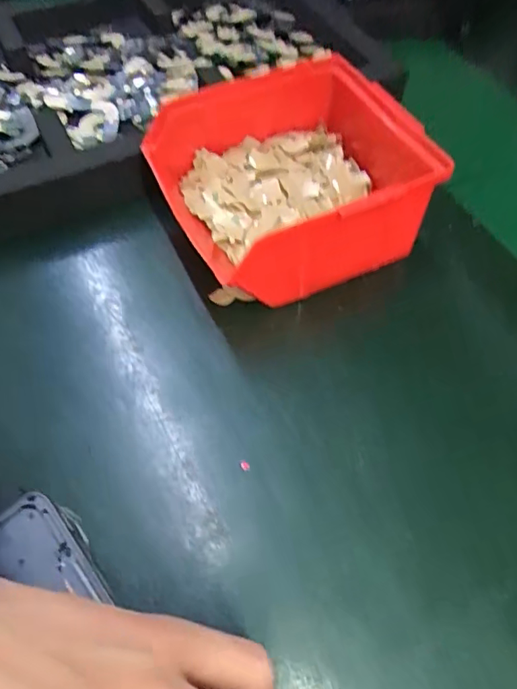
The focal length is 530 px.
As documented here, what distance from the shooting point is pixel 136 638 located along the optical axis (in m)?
0.16

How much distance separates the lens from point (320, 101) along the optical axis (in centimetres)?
32.8

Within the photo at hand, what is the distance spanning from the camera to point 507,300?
1.018 feet

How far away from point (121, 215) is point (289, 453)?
173mm

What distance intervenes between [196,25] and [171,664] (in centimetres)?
44.1

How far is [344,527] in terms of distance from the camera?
27.8 cm

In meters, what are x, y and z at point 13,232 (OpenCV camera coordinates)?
(-0.144, -0.066, 0.310)

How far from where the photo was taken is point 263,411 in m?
0.31

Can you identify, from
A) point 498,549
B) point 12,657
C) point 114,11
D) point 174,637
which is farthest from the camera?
point 114,11

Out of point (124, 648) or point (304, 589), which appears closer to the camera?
point (124, 648)

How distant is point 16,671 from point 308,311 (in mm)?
218

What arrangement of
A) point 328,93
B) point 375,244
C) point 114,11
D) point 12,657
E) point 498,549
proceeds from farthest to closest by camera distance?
point 114,11 → point 328,93 → point 375,244 → point 498,549 → point 12,657

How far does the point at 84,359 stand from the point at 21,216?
0.09 metres

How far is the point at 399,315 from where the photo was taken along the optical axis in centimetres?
30.7

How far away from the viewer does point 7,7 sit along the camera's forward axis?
434 millimetres

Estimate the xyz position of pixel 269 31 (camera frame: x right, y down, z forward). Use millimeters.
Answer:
(9, -242, 408)

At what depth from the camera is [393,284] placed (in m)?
0.31

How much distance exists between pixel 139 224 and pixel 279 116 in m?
0.11

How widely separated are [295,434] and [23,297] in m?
0.18

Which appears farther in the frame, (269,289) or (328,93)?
(328,93)

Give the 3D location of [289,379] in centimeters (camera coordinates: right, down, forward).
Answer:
(1.8, 2.0, 30.6)

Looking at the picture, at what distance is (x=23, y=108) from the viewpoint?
373 millimetres
